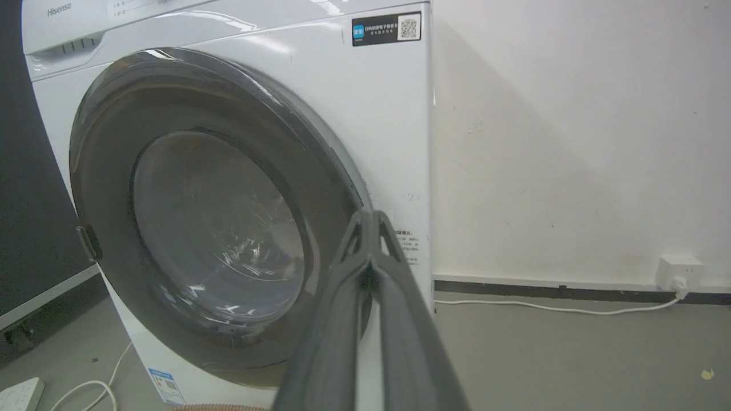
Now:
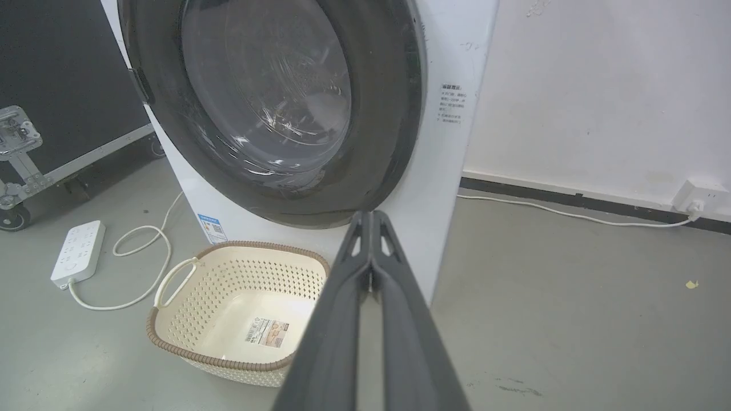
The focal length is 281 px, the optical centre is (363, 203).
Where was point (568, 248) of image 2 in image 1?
[568, 350]
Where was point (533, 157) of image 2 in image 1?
[506, 254]
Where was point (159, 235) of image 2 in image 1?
[105, 392]
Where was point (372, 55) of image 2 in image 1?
[317, 214]
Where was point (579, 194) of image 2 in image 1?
[562, 286]
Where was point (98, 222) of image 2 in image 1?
[36, 380]
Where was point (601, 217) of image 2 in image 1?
[591, 308]
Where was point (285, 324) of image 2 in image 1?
out of view
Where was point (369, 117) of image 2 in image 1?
[322, 270]
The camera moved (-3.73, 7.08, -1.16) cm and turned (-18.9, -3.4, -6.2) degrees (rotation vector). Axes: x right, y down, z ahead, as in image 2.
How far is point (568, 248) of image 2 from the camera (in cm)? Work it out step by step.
Same point in image 1: (568, 350)
Lens distortion: too large to triangulate
Depth ~ 77.1 cm
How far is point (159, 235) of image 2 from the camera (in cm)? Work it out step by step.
Same point in image 1: (105, 392)
Lens distortion: too large to triangulate
Depth ~ 85.7 cm
